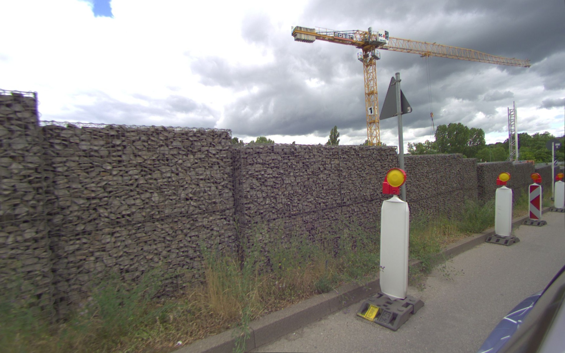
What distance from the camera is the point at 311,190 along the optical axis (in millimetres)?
4622

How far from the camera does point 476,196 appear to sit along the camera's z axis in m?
8.93

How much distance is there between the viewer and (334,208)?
493 centimetres

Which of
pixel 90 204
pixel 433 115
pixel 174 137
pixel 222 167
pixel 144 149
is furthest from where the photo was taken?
pixel 433 115

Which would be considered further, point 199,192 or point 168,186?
point 199,192

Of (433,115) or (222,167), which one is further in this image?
(433,115)

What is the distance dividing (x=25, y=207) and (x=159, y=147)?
129 centimetres

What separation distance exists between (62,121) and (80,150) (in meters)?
0.31

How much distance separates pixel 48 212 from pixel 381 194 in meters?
5.24

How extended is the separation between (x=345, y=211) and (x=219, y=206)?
2371 mm

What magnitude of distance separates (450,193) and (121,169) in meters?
8.13

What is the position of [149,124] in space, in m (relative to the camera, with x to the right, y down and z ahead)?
(-1.43, -0.51, 3.23)

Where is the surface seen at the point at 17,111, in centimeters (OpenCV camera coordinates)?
(-211, -48, 236)

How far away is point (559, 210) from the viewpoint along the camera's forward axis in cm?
1159

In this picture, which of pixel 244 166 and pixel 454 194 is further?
pixel 454 194

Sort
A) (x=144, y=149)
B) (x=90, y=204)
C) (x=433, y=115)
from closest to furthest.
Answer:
(x=90, y=204)
(x=144, y=149)
(x=433, y=115)

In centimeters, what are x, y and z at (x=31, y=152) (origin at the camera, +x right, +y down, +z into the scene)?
(-204, -16, 241)

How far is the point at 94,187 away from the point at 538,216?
11560 mm

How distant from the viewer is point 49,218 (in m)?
2.51

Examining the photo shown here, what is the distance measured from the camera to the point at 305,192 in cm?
453

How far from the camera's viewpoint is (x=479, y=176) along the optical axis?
33.6 feet

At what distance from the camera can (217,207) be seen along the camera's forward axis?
12.3ft

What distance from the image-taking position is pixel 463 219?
8.20 meters
